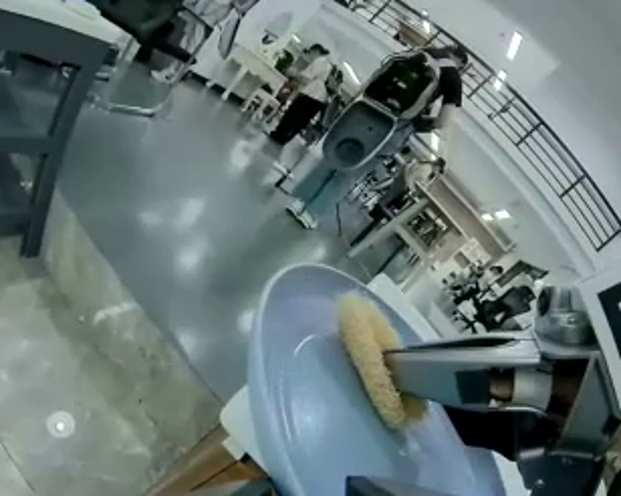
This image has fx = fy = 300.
Operator: How far does the sponge at <369, 357> lie from the point of view of this shot? In cm, please.
Robot: ~17.9 cm
Operator: Which has more distance from the camera: the point at <101, 464> or the point at <464, 224>?
Robot: the point at <464, 224>
Operator: the plate at <313, 412> vs the point at <468, 196>, which is further away
Robot: the point at <468, 196>
Operator: Give me the direct distance from the point at <400, 85> to the sponge at <369, 357>. In cm, please.
Robot: ~186.1 cm
Operator: Quick one: the point at <194, 309> or the point at <91, 124>, which is farther out from the camera?
Robot: the point at <91, 124>
